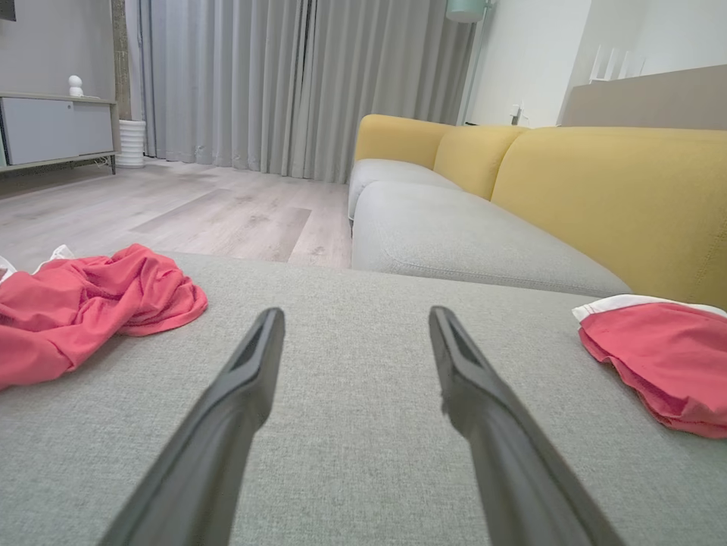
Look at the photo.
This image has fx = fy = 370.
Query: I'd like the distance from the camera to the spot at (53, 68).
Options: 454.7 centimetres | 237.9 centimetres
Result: 237.9 centimetres
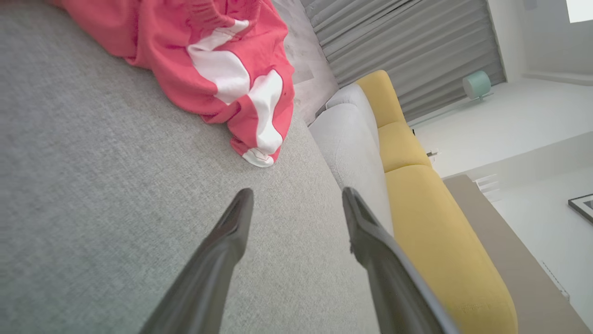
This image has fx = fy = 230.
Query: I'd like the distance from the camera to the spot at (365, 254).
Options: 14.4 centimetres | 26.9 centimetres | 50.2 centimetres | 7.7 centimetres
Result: 7.7 centimetres
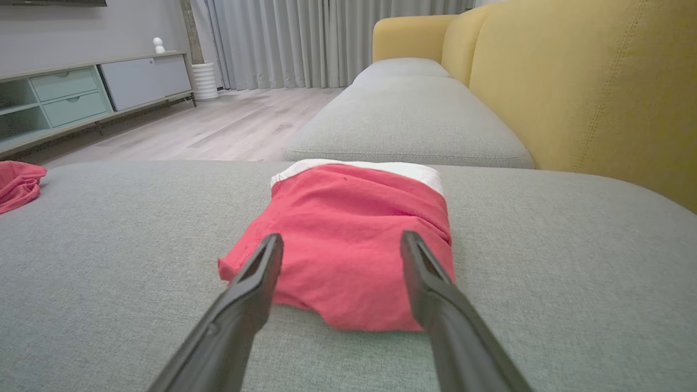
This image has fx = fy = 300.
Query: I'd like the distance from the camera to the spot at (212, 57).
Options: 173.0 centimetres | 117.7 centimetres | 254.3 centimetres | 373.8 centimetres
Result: 373.8 centimetres
